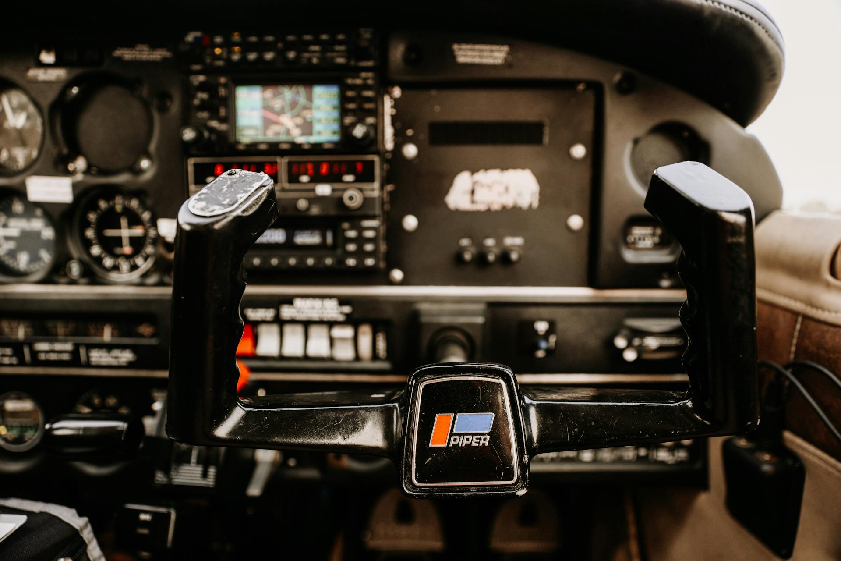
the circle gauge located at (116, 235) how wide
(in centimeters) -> ~7.3 cm
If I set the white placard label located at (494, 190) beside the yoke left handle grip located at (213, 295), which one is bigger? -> the yoke left handle grip
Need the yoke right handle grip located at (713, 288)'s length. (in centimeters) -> ~11.9 cm
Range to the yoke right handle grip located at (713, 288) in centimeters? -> ~25.1 cm
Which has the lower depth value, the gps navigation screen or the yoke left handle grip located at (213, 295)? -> the yoke left handle grip
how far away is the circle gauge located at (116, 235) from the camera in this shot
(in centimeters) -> ~53.7 cm
